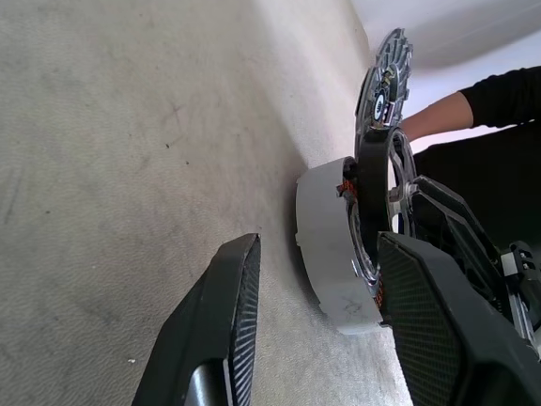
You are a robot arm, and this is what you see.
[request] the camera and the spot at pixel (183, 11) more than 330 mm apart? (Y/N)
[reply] N.
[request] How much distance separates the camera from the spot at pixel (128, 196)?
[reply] Approx. 95 mm.
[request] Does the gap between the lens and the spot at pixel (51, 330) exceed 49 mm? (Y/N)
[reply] Y.
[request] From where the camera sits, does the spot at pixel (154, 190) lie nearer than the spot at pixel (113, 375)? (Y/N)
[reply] N.
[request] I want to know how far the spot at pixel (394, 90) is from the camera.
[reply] Approx. 245 mm.
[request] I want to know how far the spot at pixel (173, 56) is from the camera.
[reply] Approx. 130 mm.
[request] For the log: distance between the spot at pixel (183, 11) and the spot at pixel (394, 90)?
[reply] Approx. 154 mm.
